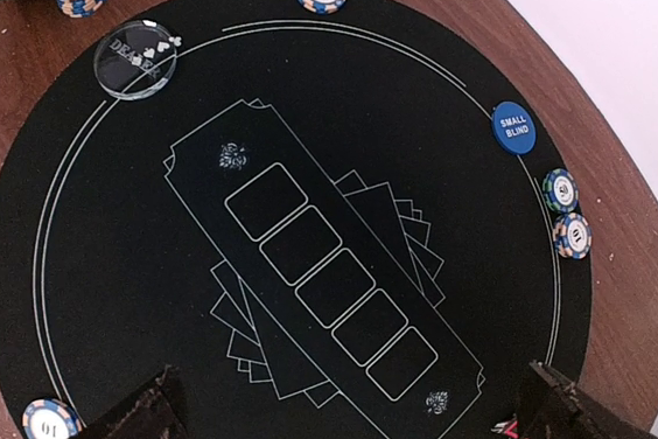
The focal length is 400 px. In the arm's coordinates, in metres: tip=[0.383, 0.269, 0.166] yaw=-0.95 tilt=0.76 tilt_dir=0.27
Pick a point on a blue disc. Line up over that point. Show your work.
Blue disc: at (513, 129)
Going straight down, the gripper lands at: (280, 341)
Gap right in the image ~ 0.192 m
Gap up in the image ~ 0.162 m
Image right, in the arm's axes = (cos(yaw), sin(yaw)) = (cos(-0.95), sin(-0.95)) = (0.582, -0.813)
Image up, in the arm's axes = (-sin(yaw), cos(yaw)) = (0.813, 0.582)
Move = gap right * image right + gap up * image up = 0.192 * (0.582, -0.813) + 0.162 * (0.813, 0.582) = (0.243, -0.062) m
Target = tip + move = (0.383, 0.269) + (0.243, -0.062) = (0.626, 0.207) m
Length of the move = sqrt(0.243**2 + (-0.062)**2) = 0.251 m
Already lined up (within 0.02 m)? 0.251 >= 0.02, so no
